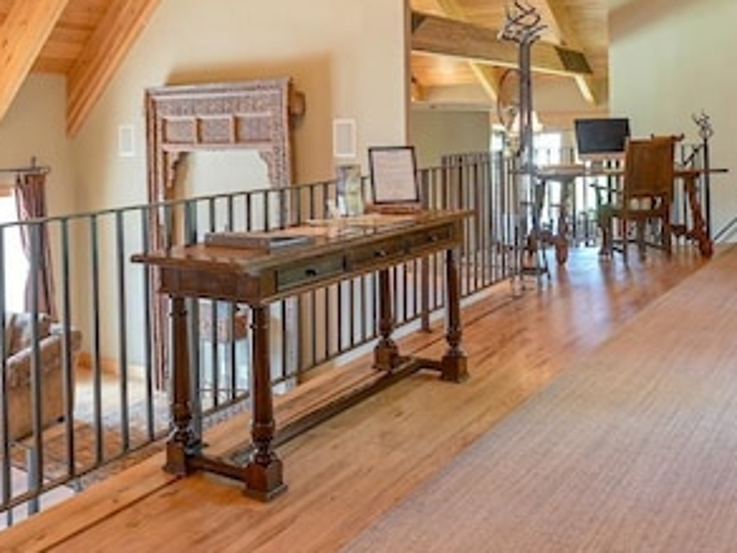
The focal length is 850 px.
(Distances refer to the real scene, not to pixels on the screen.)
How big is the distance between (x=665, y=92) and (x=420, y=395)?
280 inches

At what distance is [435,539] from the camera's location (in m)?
2.59

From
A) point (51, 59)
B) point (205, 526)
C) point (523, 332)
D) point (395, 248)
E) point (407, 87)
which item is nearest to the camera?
point (205, 526)

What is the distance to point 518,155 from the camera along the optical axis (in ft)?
22.3

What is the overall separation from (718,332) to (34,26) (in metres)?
5.64

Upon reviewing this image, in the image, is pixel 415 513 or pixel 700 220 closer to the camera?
pixel 415 513

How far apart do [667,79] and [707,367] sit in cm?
626

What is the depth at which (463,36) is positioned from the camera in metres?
9.17

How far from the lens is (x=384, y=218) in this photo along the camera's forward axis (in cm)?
371

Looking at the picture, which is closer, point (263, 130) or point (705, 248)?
point (263, 130)

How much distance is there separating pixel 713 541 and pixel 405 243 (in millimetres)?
1577

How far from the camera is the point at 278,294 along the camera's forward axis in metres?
2.82

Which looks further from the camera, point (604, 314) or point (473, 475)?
point (604, 314)

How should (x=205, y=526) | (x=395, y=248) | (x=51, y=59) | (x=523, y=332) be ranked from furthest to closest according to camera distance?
1. (x=51, y=59)
2. (x=523, y=332)
3. (x=395, y=248)
4. (x=205, y=526)

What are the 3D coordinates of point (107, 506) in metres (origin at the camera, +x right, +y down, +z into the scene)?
(-0.84, 0.73, 2.72)

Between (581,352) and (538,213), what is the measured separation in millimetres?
2546

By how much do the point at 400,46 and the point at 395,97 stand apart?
0.37 m

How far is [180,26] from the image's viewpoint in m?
7.20

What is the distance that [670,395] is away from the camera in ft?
12.9

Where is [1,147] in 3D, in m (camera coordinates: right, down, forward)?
(-3.55, -1.24, 7.77)

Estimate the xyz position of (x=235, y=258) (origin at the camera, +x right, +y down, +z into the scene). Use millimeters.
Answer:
(-434, -62, 2734)

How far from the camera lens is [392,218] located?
3.69m

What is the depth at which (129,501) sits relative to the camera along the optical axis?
277 cm
